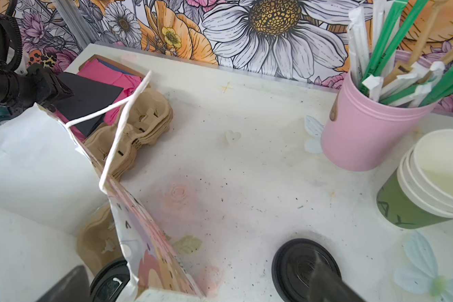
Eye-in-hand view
**Moving the brown cup carrier and the takeout coffee only sideways so that one eclipses the other as seen from the camera, which does the eclipsing, the brown cup carrier or the takeout coffee? Answer in JSON.**
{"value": "the takeout coffee"}

**Using a depth slice that isolates whichever of the brown cup carrier and the takeout coffee is nearer, would the slice contain the takeout coffee? Answer in JSON.**
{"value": "yes"}

**To line up the gripper with the loose lid, which way, left or right, should the loose lid be moved in the camera's view? Answer in JSON.**
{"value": "left"}

**Would a sideways shift to the camera's left take the gripper toward or away from the takeout coffee? Answer in JSON.**
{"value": "toward"}

**Which horizontal direction in the image must a gripper holding the loose lid go to deliver it to the brown cup carrier, right or left? Answer in JSON.**
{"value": "left"}

**To get the brown cup carrier more centred, should the arm rotate the camera a bit left? Answer in JSON.**
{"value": "yes"}

